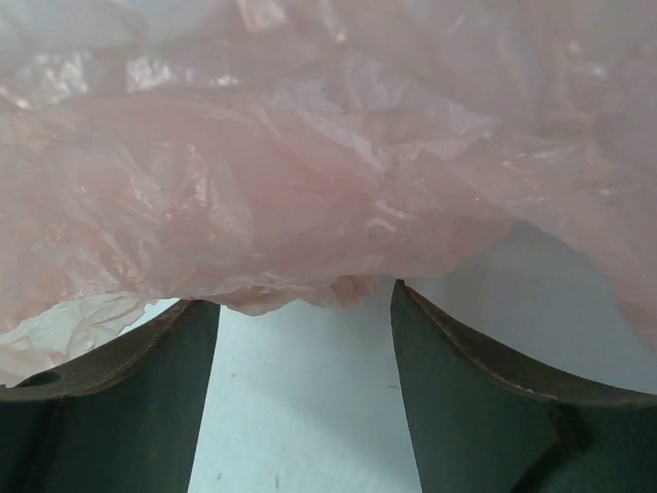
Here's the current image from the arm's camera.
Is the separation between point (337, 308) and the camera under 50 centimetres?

Yes.

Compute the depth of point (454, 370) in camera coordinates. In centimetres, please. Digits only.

9.0

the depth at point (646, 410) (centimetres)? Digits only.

4.2

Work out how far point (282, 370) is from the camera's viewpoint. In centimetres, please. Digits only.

19.0

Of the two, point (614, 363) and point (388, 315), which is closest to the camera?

point (614, 363)

